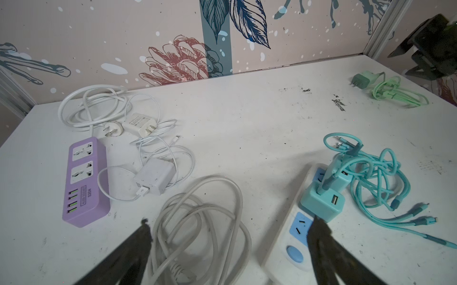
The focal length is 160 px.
In this photo, which way should my eyes move to go from the white power strip near [294, 237] to the purple power strip near [84, 182], right or left? left
Scanning the photo bottom row first and moving up, which gets encountered later, the purple power strip near [84, 182] or the white power strip near [294, 237]? the purple power strip
So that the arms' paths don't cross, which object should the left-hand arm in the image handle, the white power strip near [294, 237] or the purple power strip near [84, 182]? the purple power strip
Scrolling through this picture from its upper end, which of the white power strip near [294, 237] or the purple power strip near [84, 182] do you come across first? the purple power strip
